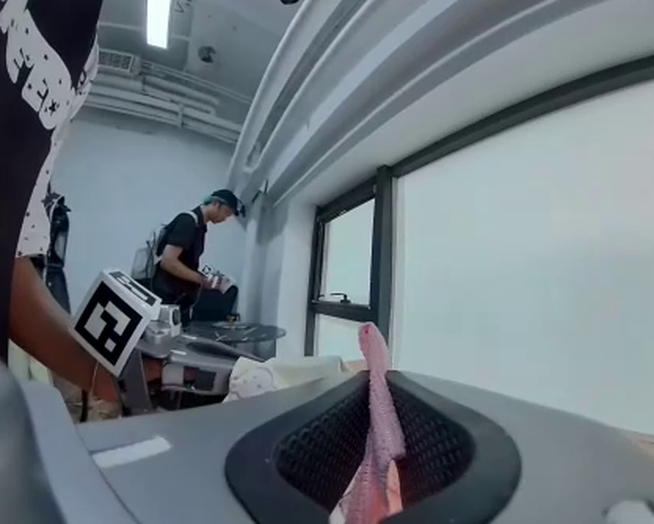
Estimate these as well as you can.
<question>How far off is the surface at x=364, y=302 from whoever took this picture in centimetres?</question>
<answer>148.6</answer>
<question>Between the surface at x=250, y=369 and the surface at x=364, y=302, how far is it in centimetres?</question>
<answer>130.7</answer>
<question>The surface at x=330, y=294 is how far from the camera in centimetres?</question>
<answer>187.7</answer>
